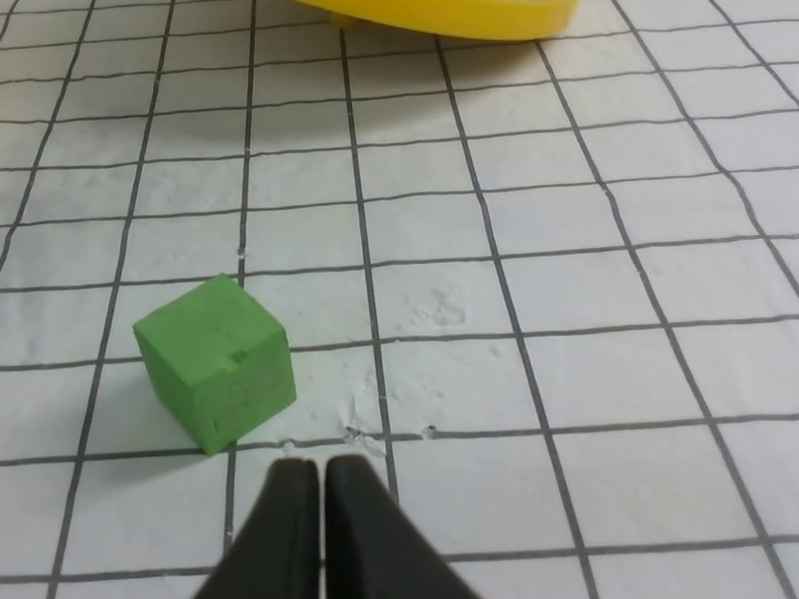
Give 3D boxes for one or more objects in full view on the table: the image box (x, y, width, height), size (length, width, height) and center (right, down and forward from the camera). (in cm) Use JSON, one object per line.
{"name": "green cube", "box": [133, 275, 164, 179], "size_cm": [3.7, 3.4, 3.7], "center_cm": [-5.8, 2.3, 26.1]}

